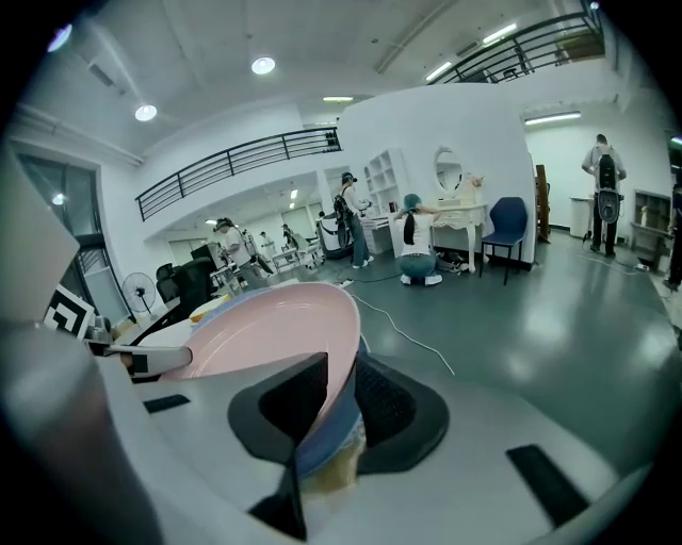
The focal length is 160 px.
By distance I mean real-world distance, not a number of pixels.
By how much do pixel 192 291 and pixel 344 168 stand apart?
15.038 feet

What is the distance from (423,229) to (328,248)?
255.1 centimetres

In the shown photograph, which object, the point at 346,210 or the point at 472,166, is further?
the point at 346,210

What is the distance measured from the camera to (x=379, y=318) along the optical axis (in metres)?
1.40

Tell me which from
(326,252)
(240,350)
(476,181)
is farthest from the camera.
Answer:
(326,252)

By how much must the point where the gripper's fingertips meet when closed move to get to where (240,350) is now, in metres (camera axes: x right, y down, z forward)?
(-0.121, 0.042, 0.065)

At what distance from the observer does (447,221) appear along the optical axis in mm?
1708

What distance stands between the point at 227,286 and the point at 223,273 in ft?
1.00

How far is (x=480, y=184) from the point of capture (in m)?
1.39

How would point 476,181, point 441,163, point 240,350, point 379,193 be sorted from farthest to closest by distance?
point 379,193 > point 441,163 > point 476,181 > point 240,350

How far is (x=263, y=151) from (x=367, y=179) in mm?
2795

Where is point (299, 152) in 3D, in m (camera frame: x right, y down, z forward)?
(-1.149, -3.275, 3.638)

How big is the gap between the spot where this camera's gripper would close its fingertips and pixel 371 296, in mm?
1749

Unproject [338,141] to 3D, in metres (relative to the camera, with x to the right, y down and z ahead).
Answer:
(-0.130, -3.780, 3.780)

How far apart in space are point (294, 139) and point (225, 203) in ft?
8.21

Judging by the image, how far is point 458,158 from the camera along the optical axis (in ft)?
5.00

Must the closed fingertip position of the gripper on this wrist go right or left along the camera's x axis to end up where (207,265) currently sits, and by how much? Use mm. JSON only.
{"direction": "left", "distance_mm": 1062}

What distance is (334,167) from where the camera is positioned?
3.84 meters

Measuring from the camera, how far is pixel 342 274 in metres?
2.75

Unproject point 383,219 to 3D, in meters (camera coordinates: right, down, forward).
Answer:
(0.678, -0.932, 2.602)

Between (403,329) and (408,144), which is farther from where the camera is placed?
(408,144)

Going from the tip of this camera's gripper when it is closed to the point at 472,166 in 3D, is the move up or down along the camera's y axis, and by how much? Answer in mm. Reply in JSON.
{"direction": "up", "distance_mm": 1376}

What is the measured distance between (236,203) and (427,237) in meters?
4.89

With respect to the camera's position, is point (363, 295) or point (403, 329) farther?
point (363, 295)

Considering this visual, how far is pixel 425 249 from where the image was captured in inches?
59.33

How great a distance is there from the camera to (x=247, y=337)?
0.612 feet

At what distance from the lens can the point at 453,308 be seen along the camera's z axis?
120.8cm
